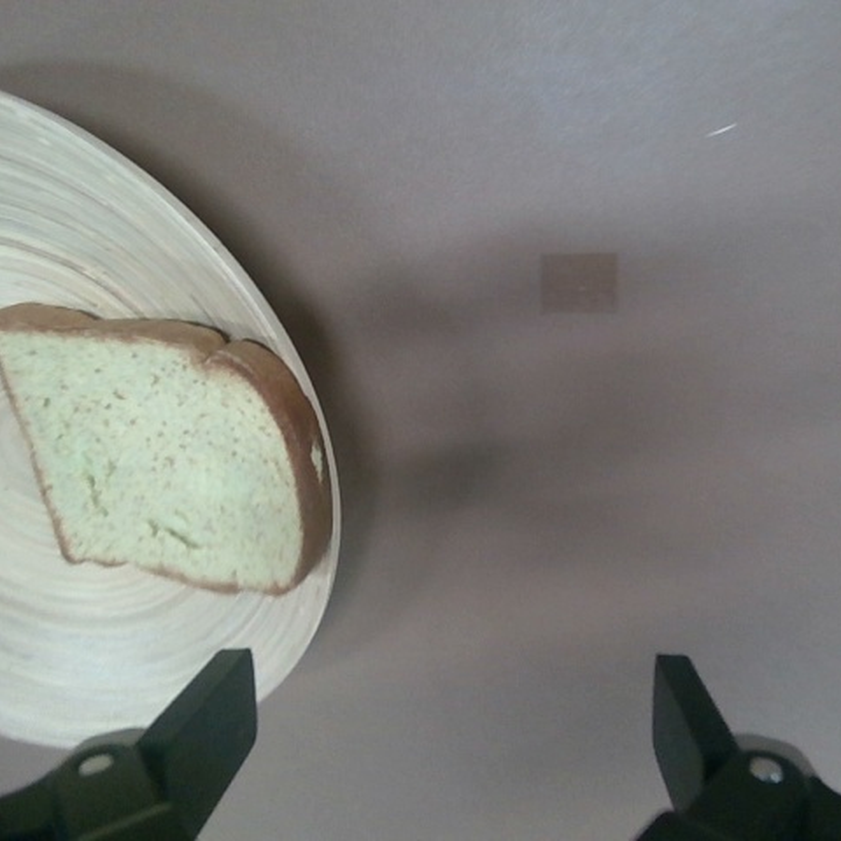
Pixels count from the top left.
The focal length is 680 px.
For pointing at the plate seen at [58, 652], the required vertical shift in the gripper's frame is down.
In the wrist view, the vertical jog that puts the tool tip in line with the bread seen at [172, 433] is 1.8 inches up.
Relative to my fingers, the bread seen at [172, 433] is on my left.
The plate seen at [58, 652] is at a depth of 13.8 inches.
